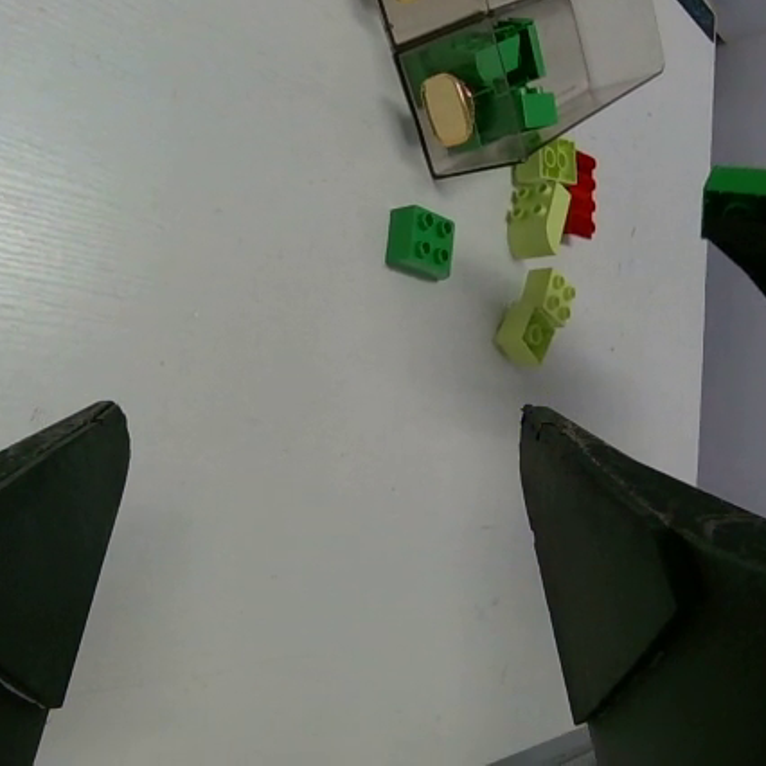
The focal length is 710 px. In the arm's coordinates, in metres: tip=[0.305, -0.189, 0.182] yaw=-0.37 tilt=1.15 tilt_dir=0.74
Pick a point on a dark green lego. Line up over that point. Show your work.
Dark green lego: at (738, 191)
Spot straight below the gripper: (21, 407)
Error right in the picture ≈ 0.255 m
Error up in the picture ≈ 0.100 m
Picture right, in the arm's axes = (cos(yaw), sin(yaw)) = (cos(-0.37), sin(-0.37)) = (0.932, -0.362)
Picture up, in the arm's axes = (-sin(yaw), cos(yaw)) = (0.362, 0.932)
Move = error right × picture right + error up × picture up = 0.255 × (0.932, -0.362) + 0.100 × (0.362, 0.932) = (0.274, 0.001) m
Target = tip + move = (0.305, -0.189) + (0.274, 0.001) = (0.579, -0.188) m
Length of the move = √(0.274² + 0.001²) = 0.274 m
Lined up already (within 0.02 m)? 0.274 ≥ 0.02, so no
